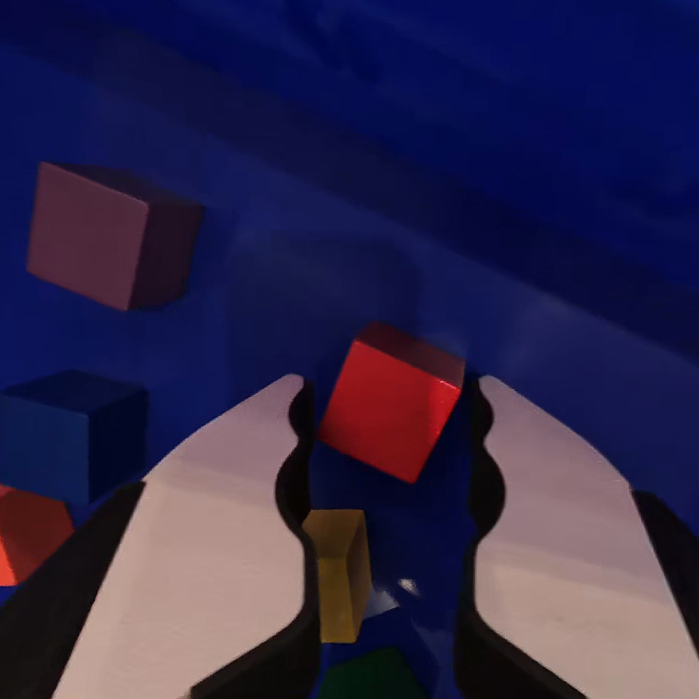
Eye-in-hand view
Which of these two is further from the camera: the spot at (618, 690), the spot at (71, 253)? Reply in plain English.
The spot at (71, 253) is further.
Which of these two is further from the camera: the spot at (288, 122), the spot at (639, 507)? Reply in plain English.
The spot at (288, 122) is further.
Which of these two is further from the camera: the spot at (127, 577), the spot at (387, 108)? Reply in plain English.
The spot at (387, 108) is further.
